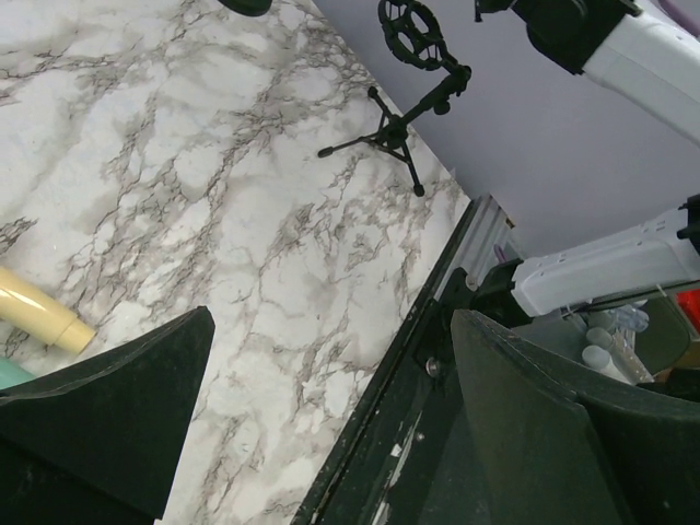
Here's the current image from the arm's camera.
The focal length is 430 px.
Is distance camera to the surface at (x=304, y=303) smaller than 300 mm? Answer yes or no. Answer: No.
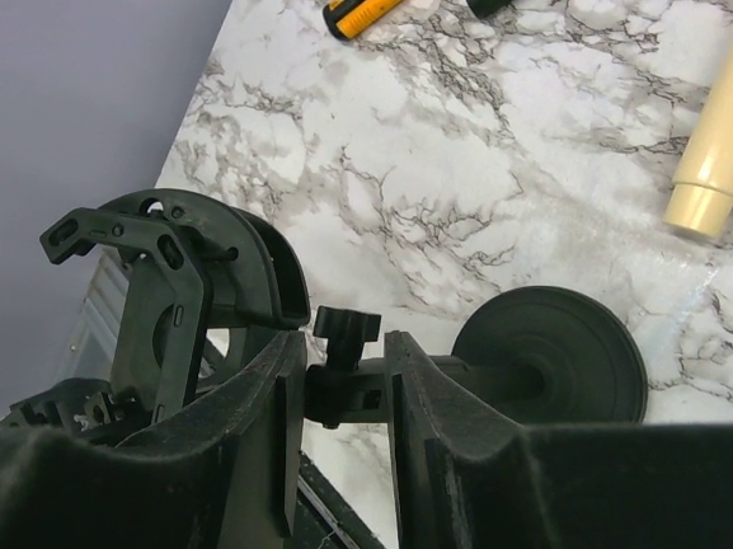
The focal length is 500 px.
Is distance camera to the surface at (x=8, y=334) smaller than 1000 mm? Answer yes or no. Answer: Yes.
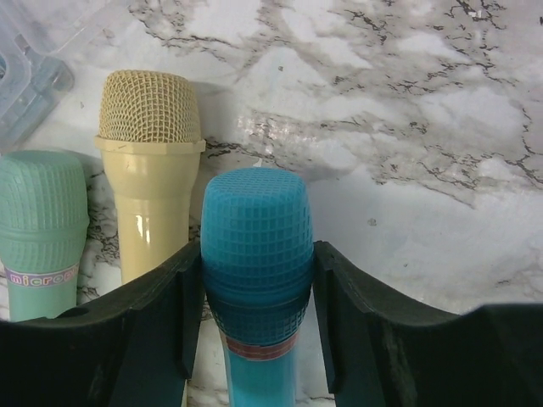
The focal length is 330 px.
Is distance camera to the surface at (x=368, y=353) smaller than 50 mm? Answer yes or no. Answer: No.
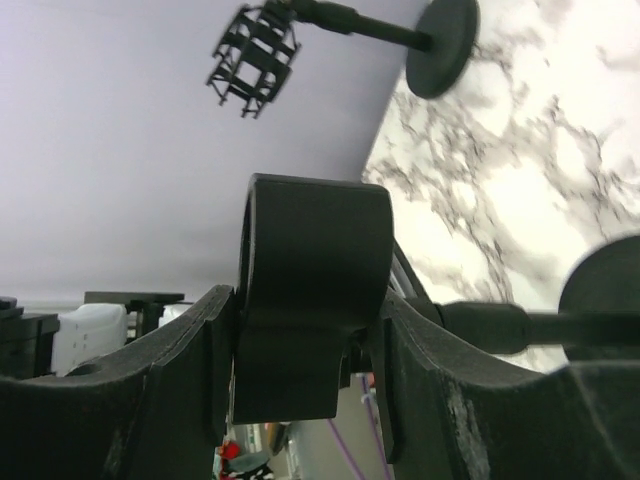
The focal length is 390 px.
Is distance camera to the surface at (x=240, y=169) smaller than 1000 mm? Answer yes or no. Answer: Yes.
